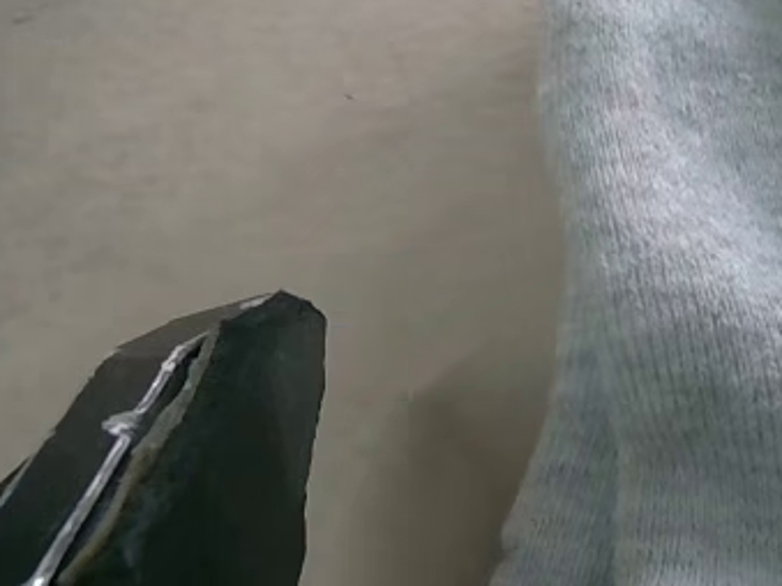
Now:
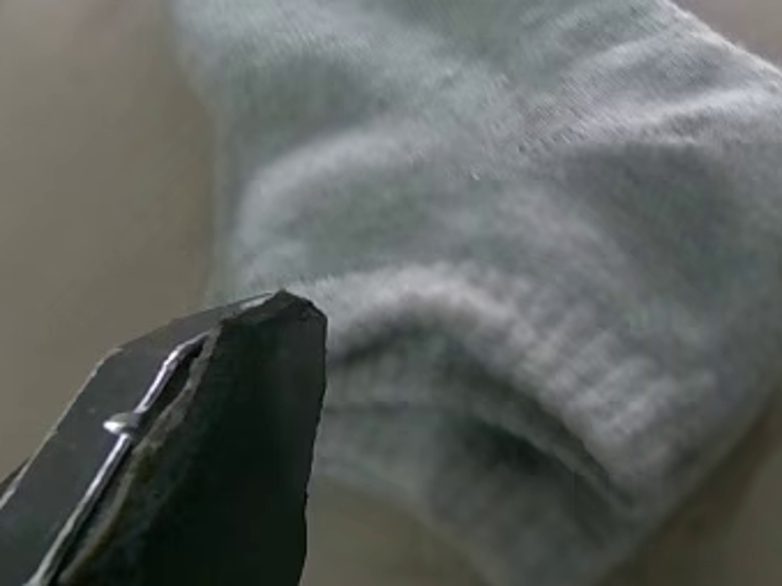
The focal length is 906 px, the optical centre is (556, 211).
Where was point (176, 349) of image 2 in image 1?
on the gripper
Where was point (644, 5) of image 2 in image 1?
moved
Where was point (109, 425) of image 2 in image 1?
on the gripper
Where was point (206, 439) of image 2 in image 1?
on the gripper
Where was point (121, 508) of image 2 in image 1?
on the gripper
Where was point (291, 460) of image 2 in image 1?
on the gripper
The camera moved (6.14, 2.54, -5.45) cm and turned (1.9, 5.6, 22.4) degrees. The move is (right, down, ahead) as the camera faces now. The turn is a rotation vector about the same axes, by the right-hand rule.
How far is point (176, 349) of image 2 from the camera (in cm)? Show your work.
In image 1: it moves with the camera, so can't triangulate
Depth by eye ≈ 7.7 cm
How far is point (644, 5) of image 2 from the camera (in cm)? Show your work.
In image 1: it moved, so can't triangulate
Depth by eye ≈ 13.8 cm
